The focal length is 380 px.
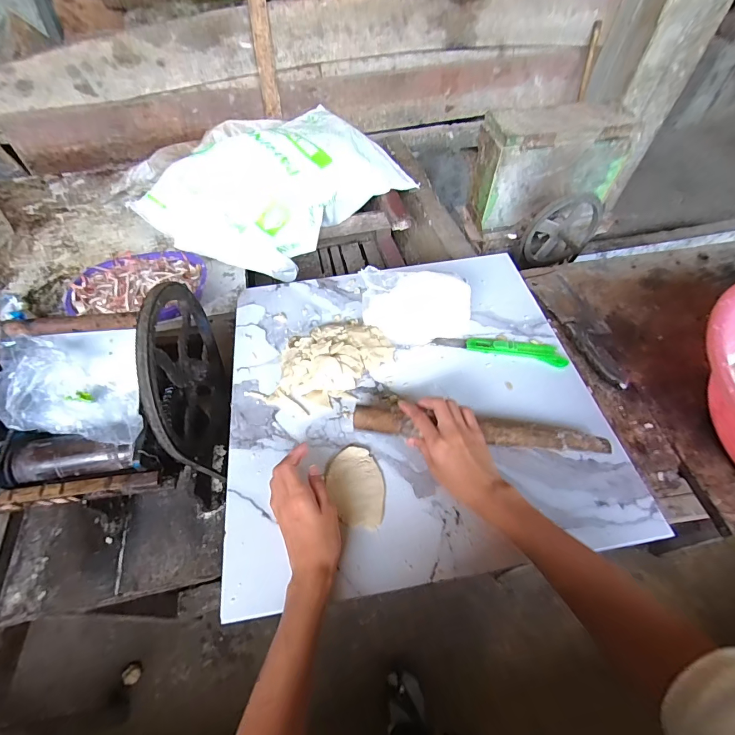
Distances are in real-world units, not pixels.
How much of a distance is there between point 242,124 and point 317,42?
0.35 m

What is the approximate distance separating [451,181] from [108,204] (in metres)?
1.32

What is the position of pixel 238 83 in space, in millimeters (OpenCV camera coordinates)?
(-428, -943, 1255)

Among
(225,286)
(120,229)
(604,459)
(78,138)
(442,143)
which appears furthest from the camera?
(442,143)

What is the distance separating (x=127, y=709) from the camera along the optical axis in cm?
91.3

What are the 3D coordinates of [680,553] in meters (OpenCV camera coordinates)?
(0.982, 0.583, 1.184)

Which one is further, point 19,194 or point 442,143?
point 442,143

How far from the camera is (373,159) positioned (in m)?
1.08

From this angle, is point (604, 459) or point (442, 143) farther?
point (442, 143)

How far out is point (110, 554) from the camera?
2.065 ft

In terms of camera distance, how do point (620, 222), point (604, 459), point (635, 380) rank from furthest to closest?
point (620, 222), point (635, 380), point (604, 459)

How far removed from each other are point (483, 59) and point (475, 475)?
1.66 meters

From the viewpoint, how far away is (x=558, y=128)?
0.83 meters

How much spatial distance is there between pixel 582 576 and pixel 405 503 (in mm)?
186

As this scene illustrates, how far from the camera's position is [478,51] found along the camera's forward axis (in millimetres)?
1394

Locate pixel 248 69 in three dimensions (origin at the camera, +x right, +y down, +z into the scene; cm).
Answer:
(-38.8, -97.3, 123.5)

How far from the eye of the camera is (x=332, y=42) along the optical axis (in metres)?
1.24

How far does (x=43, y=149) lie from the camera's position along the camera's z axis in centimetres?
123.3

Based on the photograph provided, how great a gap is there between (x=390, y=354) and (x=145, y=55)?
130.1 centimetres

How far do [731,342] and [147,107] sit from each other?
5.391 feet

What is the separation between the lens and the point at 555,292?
0.65m

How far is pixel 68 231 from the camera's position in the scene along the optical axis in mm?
1107

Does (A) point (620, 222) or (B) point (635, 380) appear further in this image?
(A) point (620, 222)
